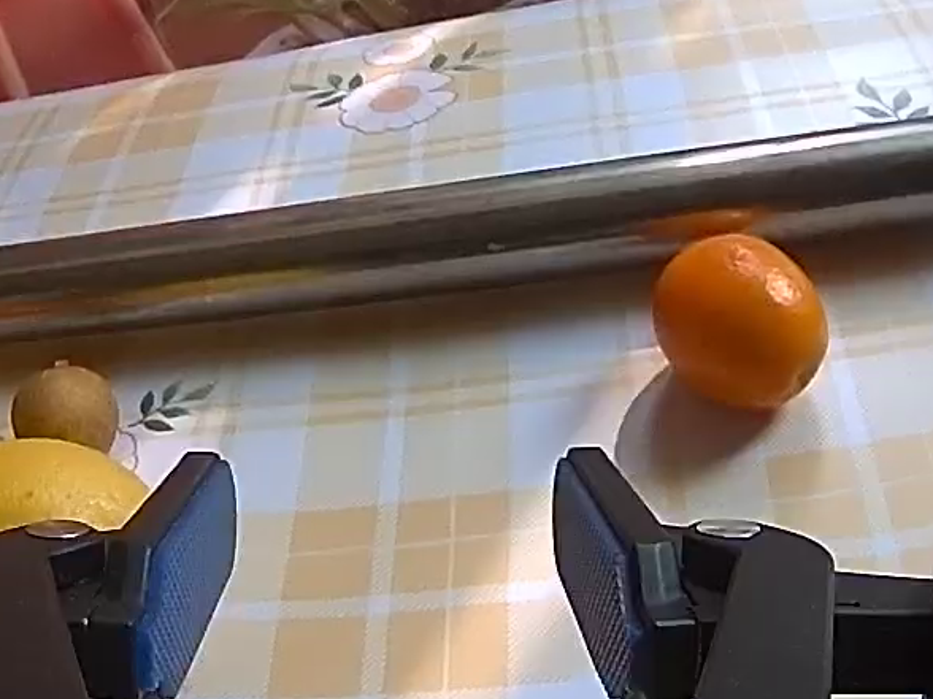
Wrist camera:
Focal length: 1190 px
For this image, determine the depth of the orange at column 743, row 317. Answer in centimetres. Round it.
Answer:
24
How about the orange at column 743, row 317, does it exceed 2.5 centimetres across?
Answer:
yes
